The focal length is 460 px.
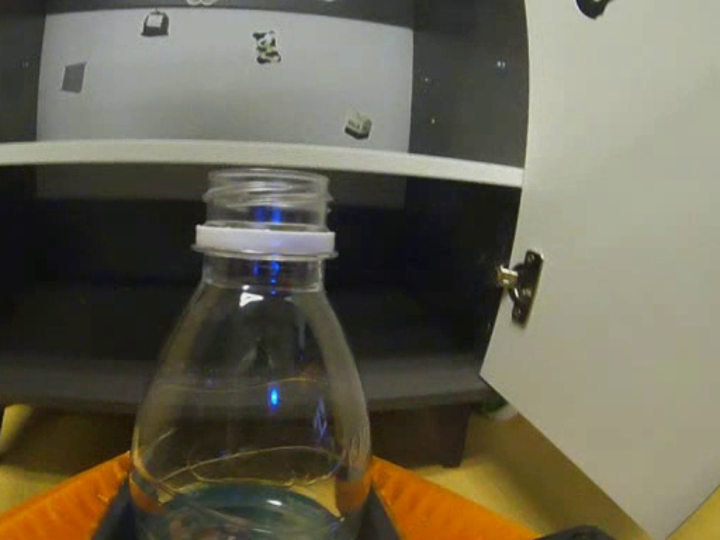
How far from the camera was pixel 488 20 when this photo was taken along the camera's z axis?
377 mm

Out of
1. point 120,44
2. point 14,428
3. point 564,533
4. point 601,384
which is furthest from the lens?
point 120,44

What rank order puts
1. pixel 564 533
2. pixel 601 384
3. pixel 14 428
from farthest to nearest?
pixel 14 428 > pixel 601 384 > pixel 564 533

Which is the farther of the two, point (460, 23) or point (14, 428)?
point (460, 23)

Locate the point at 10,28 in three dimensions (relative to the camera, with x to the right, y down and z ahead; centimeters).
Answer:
(-34.8, -30.1, 30.1)

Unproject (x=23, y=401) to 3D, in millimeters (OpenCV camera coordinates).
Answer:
(-234, 112, 242)

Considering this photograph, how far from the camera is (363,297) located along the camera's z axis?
525mm

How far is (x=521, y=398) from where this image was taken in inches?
12.68

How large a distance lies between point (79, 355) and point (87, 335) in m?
0.038

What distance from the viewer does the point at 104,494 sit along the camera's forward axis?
0.099 m

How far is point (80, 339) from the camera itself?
328mm

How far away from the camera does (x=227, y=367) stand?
88 mm

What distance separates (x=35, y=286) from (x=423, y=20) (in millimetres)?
619

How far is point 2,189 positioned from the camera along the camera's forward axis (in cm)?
32.3

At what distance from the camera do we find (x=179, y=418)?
87 mm

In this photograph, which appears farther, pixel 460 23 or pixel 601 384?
pixel 460 23

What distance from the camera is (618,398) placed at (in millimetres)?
238

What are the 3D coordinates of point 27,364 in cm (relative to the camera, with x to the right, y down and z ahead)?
(-25.2, 8.8, 27.1)

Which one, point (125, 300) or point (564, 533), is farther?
point (125, 300)

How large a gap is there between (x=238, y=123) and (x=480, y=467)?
528 mm

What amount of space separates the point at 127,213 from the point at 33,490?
36.2cm

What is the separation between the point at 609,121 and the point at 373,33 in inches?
15.83

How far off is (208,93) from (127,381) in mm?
398
